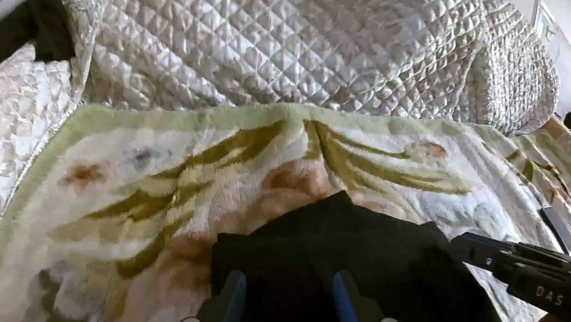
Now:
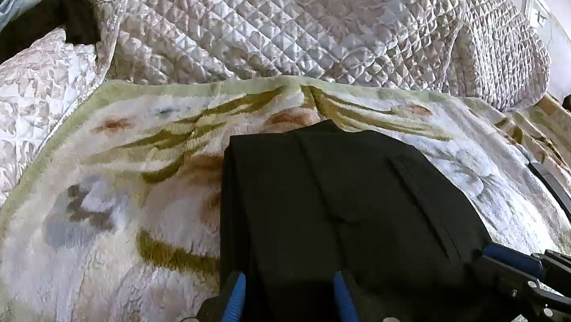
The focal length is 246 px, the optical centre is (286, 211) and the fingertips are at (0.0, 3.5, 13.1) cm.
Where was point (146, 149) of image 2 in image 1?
[118, 222]
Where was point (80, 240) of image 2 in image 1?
out of view
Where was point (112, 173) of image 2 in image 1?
[82, 261]
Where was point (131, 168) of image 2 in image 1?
[102, 254]
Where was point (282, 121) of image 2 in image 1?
[283, 186]
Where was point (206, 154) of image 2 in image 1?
[190, 236]
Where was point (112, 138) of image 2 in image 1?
[81, 199]
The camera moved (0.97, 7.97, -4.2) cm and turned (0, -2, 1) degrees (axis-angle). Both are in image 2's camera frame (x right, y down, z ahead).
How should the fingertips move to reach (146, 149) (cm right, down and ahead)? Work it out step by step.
Same point in image 1: (118, 222)
Lens distortion: too large to triangulate
Depth by eye ≈ 23.1 cm
Right of the camera ≈ -15.3 cm
Down from the camera ≈ -6.7 cm
Offset = (right, down, depth) - fingertips = (-15.3, -6.7, 23.1) - (0.0, 3.5, 13.1) = (-15.3, -10.2, 10.0) cm
Would the fingertips close on that exact spot? no
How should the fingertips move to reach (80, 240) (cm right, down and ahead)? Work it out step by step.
Same point in image 1: out of view, so can't triangulate
Depth by eye ≈ 13.6 cm
Right of the camera ≈ -15.5 cm
Down from the camera ≈ 2.2 cm
Offset = (right, down, depth) - fingertips = (-15.5, 2.2, 13.6) - (0.0, 3.5, 13.1) = (-15.5, -1.3, 0.5) cm
Would the fingertips close on that exact spot? no
